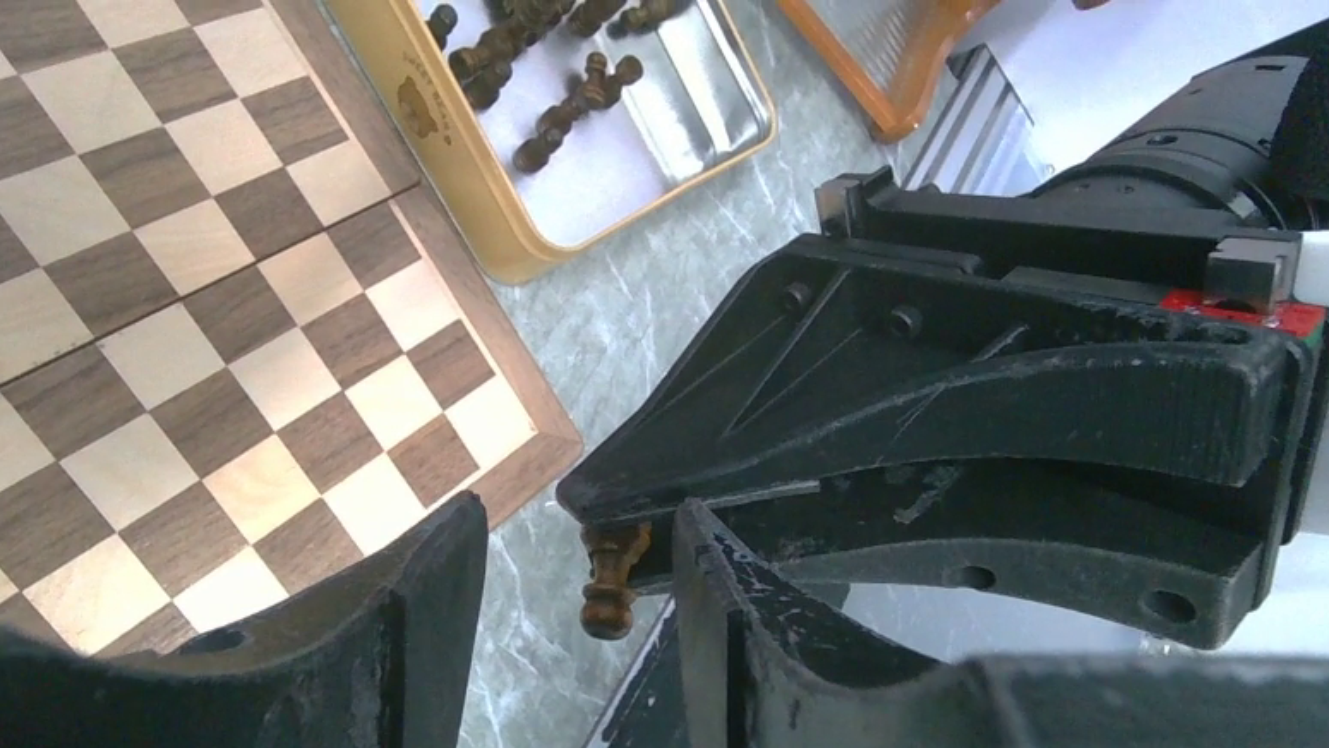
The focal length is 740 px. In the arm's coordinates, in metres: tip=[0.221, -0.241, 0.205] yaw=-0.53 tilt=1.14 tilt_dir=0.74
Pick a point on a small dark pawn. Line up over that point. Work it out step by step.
Small dark pawn: at (532, 155)
Where the gripper would land: (558, 504)
Gap right in the image ≈ 0.078 m (as if seen from straight overhead; perspective puts the point's pixel left of the landing spot)
Gap up in the image ≈ 0.184 m
Image right, in the arm's axes = (cos(yaw), sin(yaw)) = (cos(-0.53), sin(-0.53)) = (0.863, -0.506)
Image up, in the arm's axes = (-sin(yaw), cos(yaw)) = (0.506, 0.863)
Move = gap right × image right + gap up × image up = 0.078 × (0.863, -0.506) + 0.184 × (0.506, 0.863) = (0.160, 0.119) m
Target = tip + move = (0.221, -0.241) + (0.160, 0.119) = (0.381, -0.122) m
Length of the move = √(0.160² + 0.119²) = 0.199 m
Lined up before moving (within 0.02 m)? 0.199 ≥ 0.02, so no
